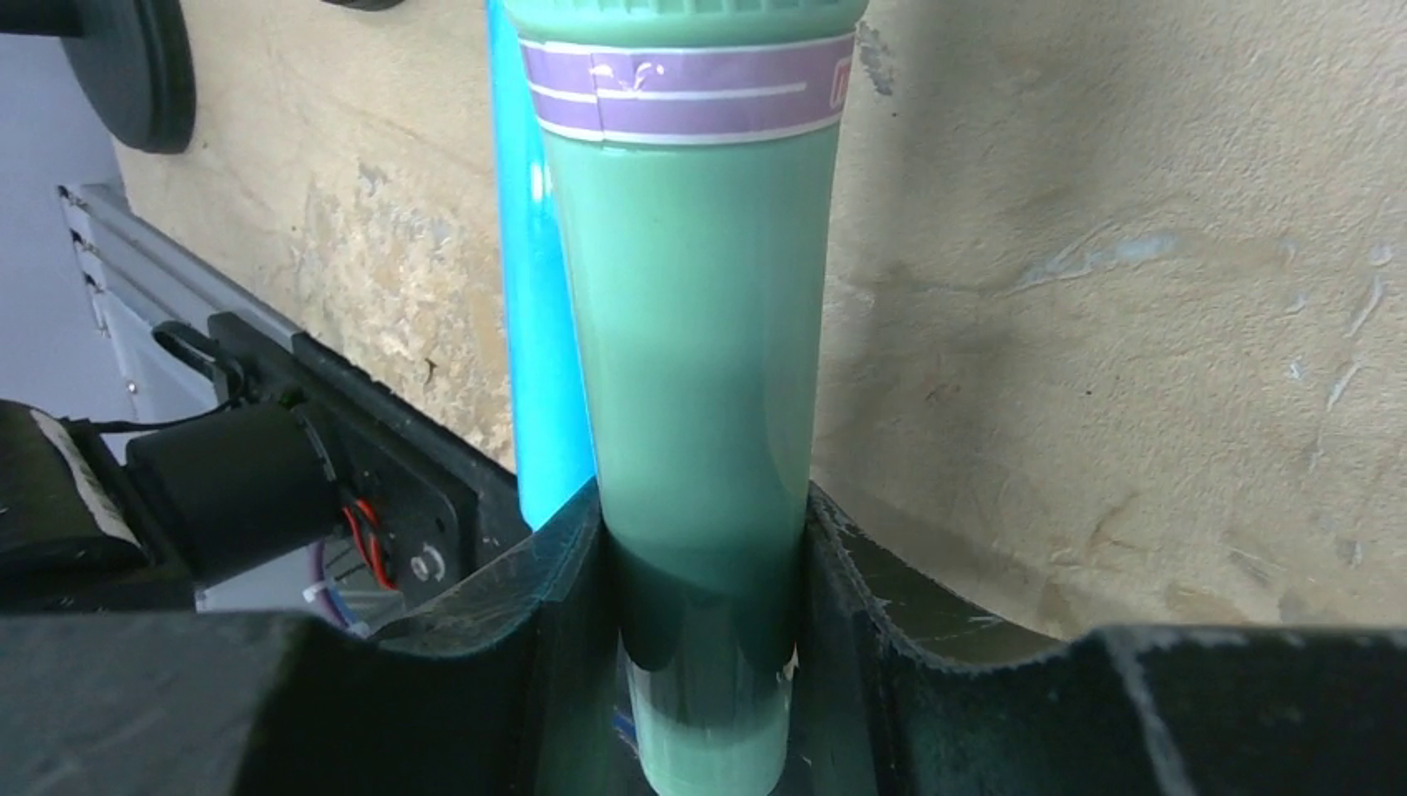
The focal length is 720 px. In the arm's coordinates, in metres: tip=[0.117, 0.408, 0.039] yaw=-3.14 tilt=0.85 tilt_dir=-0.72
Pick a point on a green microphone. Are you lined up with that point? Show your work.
Green microphone: pixel (686, 87)
Where the gripper would land if lowered straight down: (784, 494)
Error right in the image ≈ 0.036 m (measured in the arm's xy plane; from this camera angle, the point appears left of the landing spot)
Error up in the image ≈ 0.078 m
Image right, in the arm's axes = (cos(yaw), sin(yaw)) = (cos(-3.14), sin(-3.14)) = (-1.000, -0.002)
Image up, in the arm's axes = (-sin(yaw), cos(yaw)) = (0.002, -1.000)
Move = error right × image right + error up × image up = 0.036 × (-1.000, -0.002) + 0.078 × (0.002, -1.000) = (-0.036, -0.078) m
Goal = tip + move = (0.117, 0.408) + (-0.036, -0.078) = (0.081, 0.330) m
Length of the move = √((-0.036)² + (-0.078)²) = 0.086 m
Lined up (within 0.02 m)? 0.086 ≥ 0.02, so no
